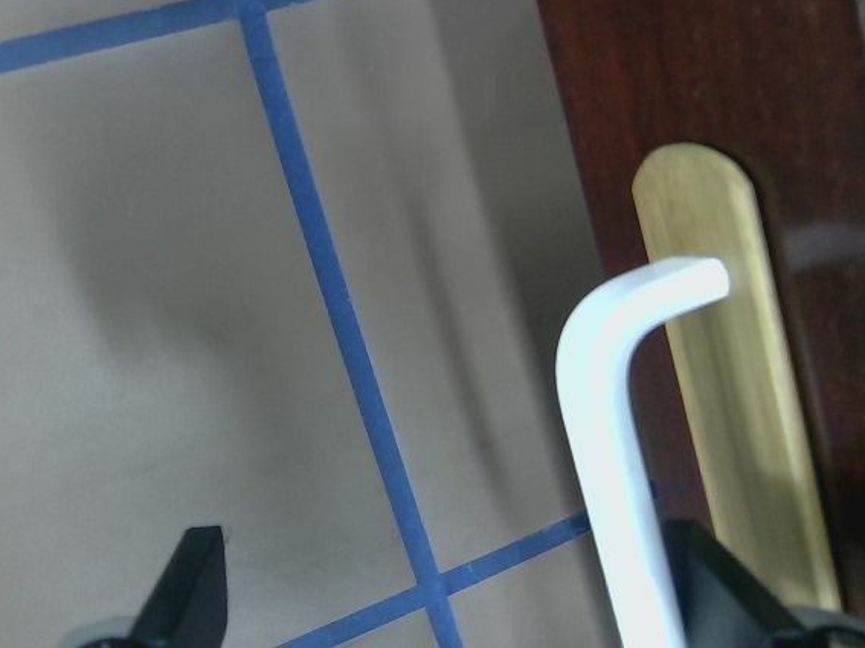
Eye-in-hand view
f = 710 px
side offset the white handle near (612, 319): right by 0.030 m
depth at the white handle near (612, 319): 0.129 m
